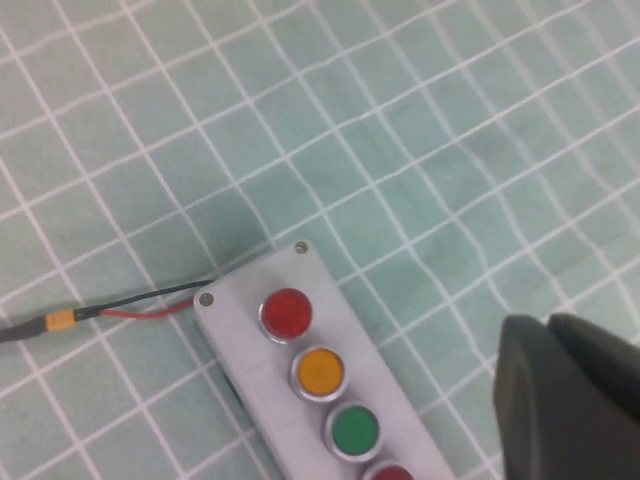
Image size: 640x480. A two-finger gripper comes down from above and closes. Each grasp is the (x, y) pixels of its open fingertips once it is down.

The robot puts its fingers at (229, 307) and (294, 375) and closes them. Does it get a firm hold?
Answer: No

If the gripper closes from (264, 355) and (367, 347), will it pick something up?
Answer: No

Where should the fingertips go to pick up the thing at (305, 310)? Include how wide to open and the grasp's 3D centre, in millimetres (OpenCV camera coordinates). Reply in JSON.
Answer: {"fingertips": [[252, 284], [318, 349]], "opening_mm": 49, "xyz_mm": [-14, 37, 315]}

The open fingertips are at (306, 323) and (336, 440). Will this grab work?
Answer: No

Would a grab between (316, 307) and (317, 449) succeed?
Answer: No

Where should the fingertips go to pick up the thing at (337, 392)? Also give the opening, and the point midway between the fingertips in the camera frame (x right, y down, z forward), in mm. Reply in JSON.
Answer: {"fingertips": [[288, 449], [396, 390]], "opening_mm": 63, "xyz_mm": [16, 88, 309]}

